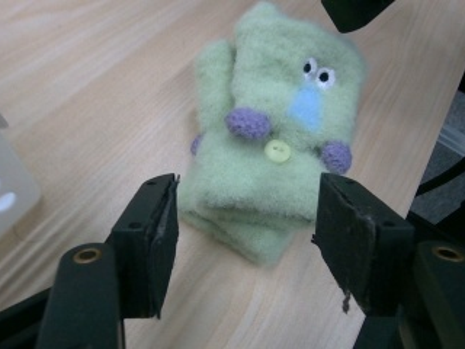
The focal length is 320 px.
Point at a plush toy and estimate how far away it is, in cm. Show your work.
Position in the image: (281, 79)
Edges: (199, 124), (350, 146)
Apparent size = √((350 - 199)² + (146 - 124)²) = 153 px
Actual size ≈ 6.6 cm
Distance from the camera = focal length × actual size / apparent size = 320 × 6.6 / 153 = 13.8 cm
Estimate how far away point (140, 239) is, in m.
0.066
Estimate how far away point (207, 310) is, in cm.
13.8
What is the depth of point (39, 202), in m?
0.146
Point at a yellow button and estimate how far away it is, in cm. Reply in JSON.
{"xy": [278, 150], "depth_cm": 13.4}
